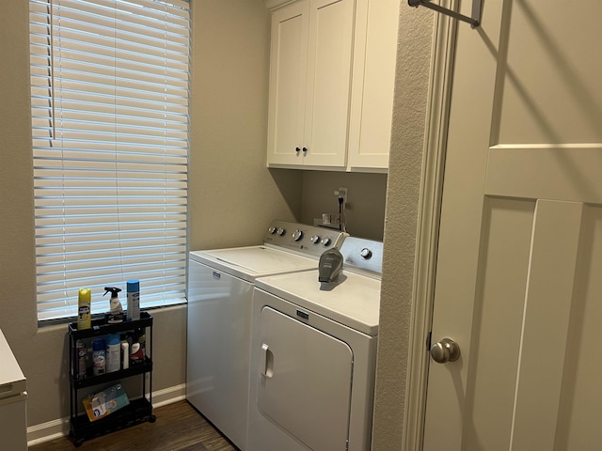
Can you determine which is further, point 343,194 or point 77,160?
point 343,194

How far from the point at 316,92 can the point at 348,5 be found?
0.47m

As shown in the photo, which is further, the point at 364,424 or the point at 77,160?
the point at 77,160

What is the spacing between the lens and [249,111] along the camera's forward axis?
112 inches

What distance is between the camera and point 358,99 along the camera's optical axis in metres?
2.24

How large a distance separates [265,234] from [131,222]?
89 cm

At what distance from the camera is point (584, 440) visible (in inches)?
36.7

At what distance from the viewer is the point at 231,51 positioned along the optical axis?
272cm

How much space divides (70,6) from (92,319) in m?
1.62

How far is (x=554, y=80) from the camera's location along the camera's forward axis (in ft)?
3.08

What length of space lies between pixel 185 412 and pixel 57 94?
1912 millimetres

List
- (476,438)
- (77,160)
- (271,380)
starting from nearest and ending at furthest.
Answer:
1. (476,438)
2. (271,380)
3. (77,160)

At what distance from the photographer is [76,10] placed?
7.36 ft

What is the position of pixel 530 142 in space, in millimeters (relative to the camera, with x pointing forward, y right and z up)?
(988, 508, 185)

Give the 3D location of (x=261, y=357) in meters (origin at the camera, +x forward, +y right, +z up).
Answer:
(2.02, -0.18, -0.60)

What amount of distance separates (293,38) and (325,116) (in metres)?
0.58

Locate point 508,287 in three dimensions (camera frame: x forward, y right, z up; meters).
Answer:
(1.04, 0.48, -0.14)

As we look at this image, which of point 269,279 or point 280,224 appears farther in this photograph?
point 280,224

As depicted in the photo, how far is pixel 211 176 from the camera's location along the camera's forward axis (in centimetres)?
276

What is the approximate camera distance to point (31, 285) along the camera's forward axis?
223 cm

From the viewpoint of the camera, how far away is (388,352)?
52.9 inches

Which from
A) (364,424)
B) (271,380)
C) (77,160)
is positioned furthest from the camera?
(77,160)

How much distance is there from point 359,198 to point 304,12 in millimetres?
1118
